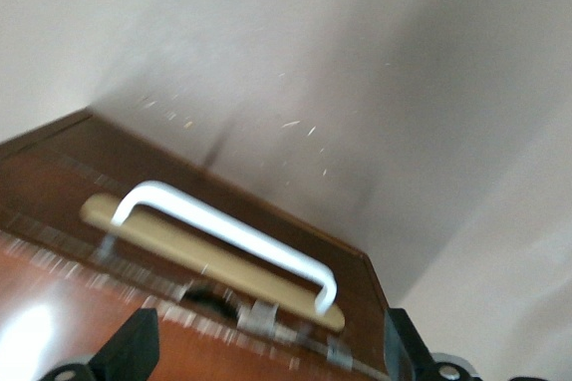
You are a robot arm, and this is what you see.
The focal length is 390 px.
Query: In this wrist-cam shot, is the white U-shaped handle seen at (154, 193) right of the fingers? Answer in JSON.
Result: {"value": false}
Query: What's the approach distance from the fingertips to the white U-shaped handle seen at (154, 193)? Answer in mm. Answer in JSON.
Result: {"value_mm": 86}
